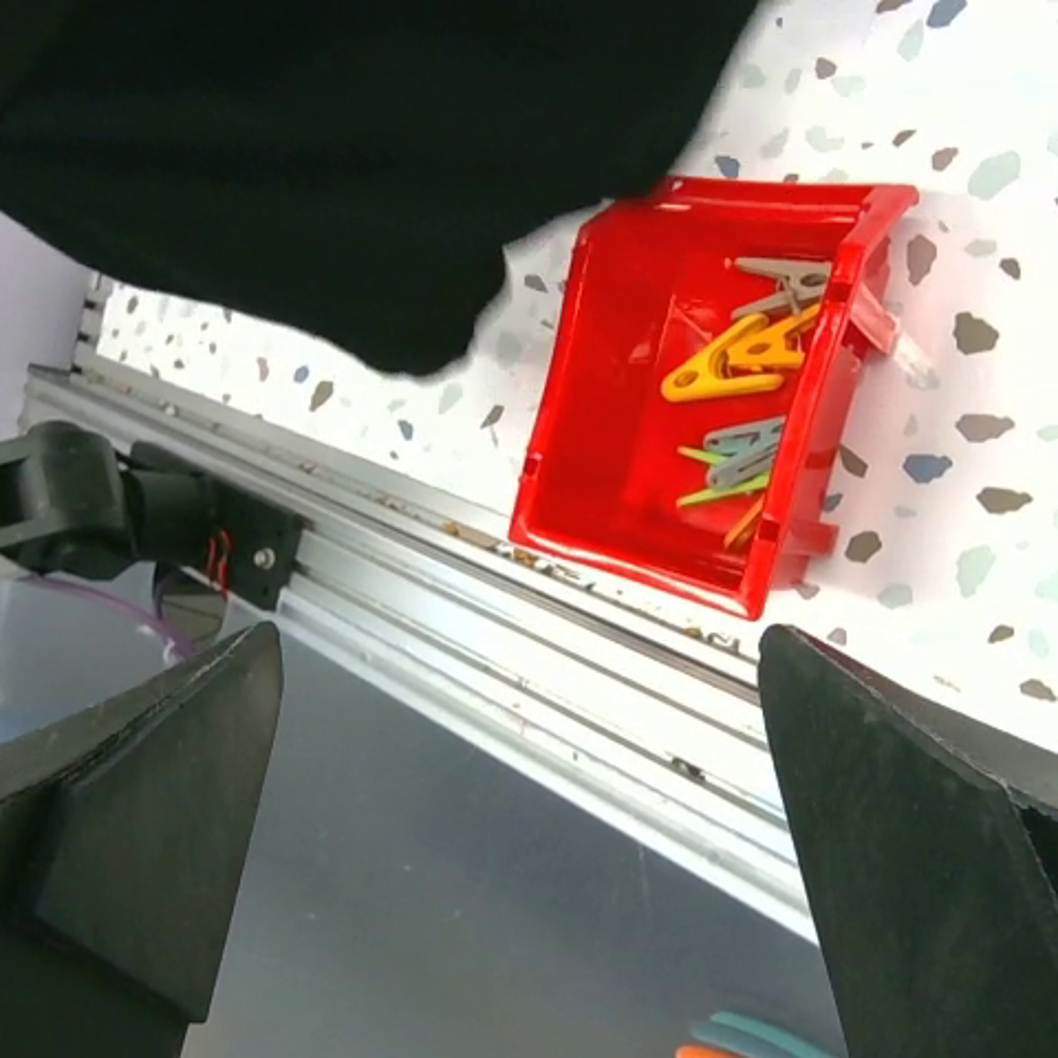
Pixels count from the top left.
| the yellow clip at column 757, row 342 camera depth | 38.8 cm |
| the red tray physical width | 12.6 cm |
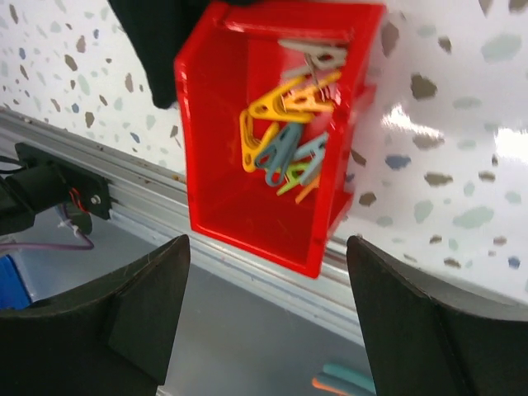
| the teal clip at column 275, row 157 camera depth | 26.9 cm |
